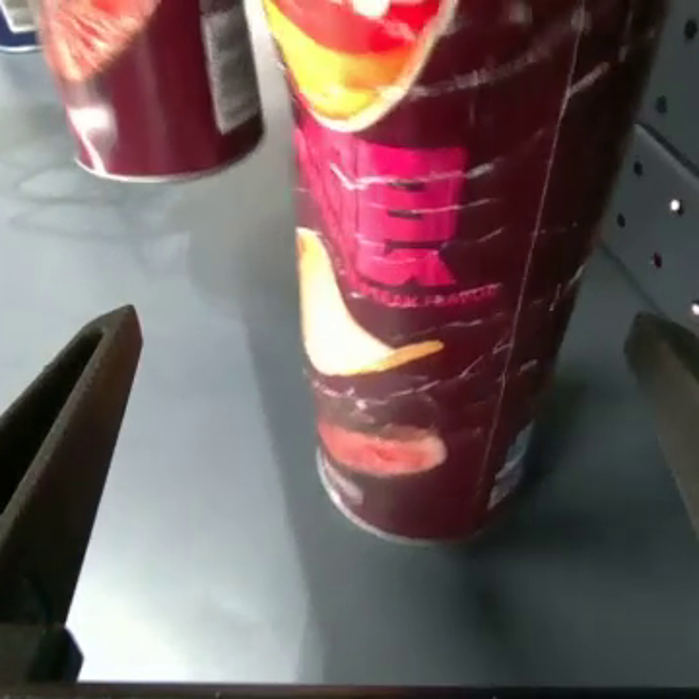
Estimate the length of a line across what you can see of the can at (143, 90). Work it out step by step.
Physical size ≈ 6.2 cm
Edges: (61, 90), (257, 90)
Size in pixels = 257 - 61 = 196 px
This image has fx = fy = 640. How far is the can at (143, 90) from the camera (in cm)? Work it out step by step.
Distance from the camera = focal length · physical size / size in pixels = 640 · 6.2 / 196 = 20.2 cm
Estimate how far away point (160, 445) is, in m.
0.241
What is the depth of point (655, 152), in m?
0.226
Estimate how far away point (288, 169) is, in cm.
34.4
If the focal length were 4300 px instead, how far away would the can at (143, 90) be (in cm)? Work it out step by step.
Distance from the camera = focal length · physical size / size in pixels = 4300 · 6.2 / 196 = 136.0 cm
